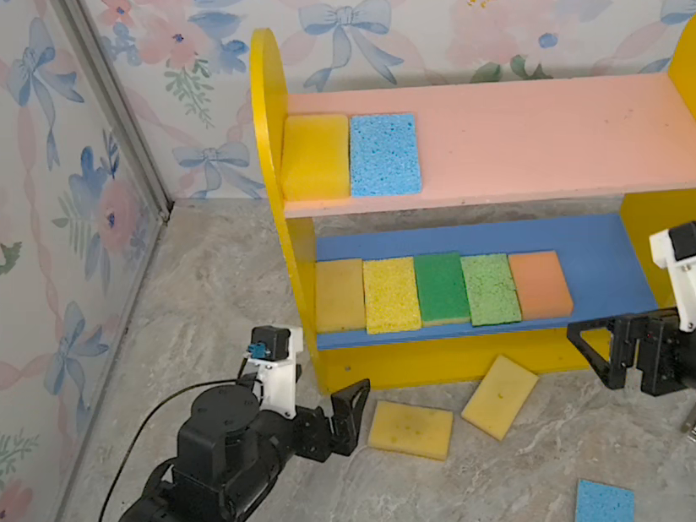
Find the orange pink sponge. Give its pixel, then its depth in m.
(540, 281), 0.906 m
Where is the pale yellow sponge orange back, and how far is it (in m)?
(507, 388), 0.960 m
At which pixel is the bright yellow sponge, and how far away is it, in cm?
(389, 283), 91.2 cm
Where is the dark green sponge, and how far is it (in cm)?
(443, 302), 89.2 cm
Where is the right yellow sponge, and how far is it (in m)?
(314, 147), 0.685 m
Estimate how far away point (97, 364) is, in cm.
105.4
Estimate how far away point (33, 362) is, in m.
0.861
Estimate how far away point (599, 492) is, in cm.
86.2
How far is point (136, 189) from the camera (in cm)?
118.4
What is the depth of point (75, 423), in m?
0.978
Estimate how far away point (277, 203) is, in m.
0.648
